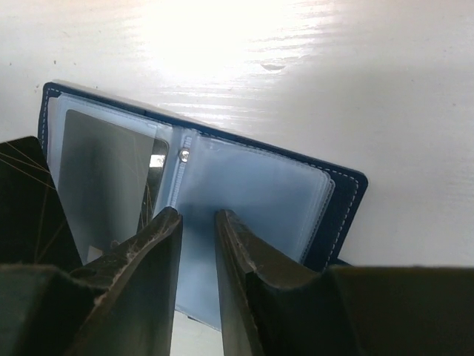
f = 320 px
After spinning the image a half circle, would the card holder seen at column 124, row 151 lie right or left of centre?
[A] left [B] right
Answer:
B
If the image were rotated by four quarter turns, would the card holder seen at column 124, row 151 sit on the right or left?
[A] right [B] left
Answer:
B
